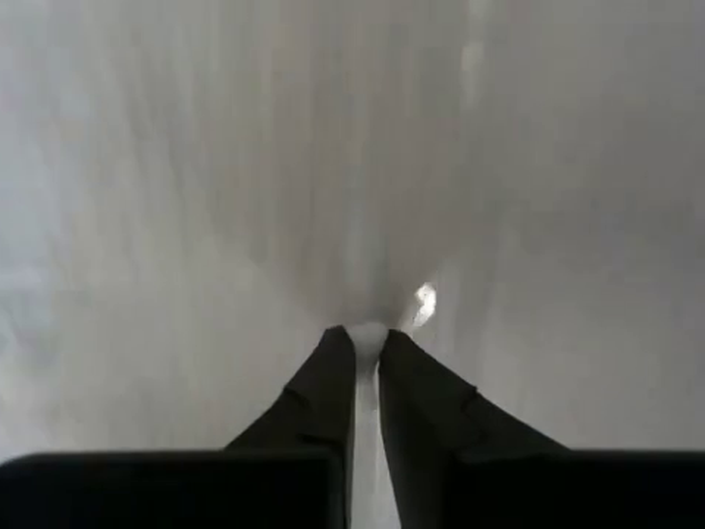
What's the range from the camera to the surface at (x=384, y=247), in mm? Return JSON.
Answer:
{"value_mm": 101}
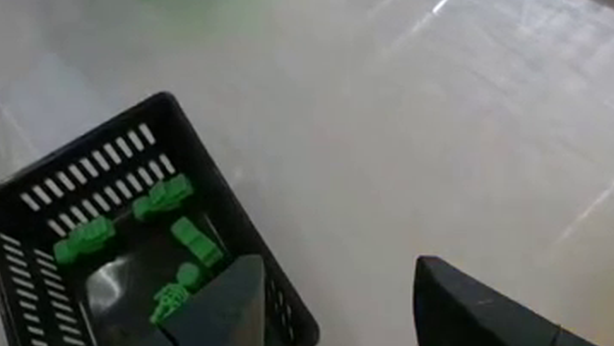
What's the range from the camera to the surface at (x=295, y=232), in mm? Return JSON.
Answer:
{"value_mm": 292}
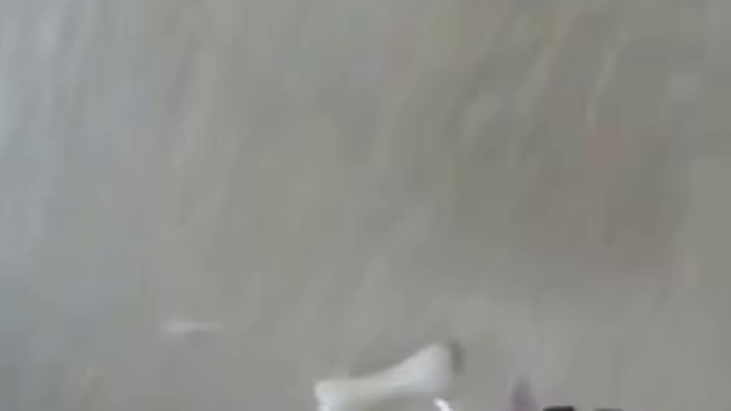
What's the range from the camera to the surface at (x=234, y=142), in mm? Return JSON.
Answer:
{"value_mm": 133}
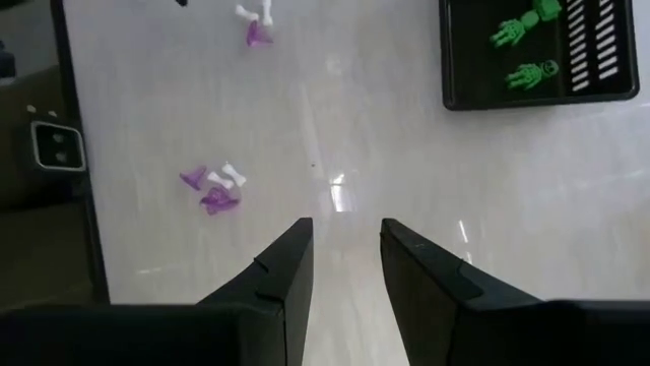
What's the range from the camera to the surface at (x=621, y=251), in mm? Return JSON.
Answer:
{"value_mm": 237}
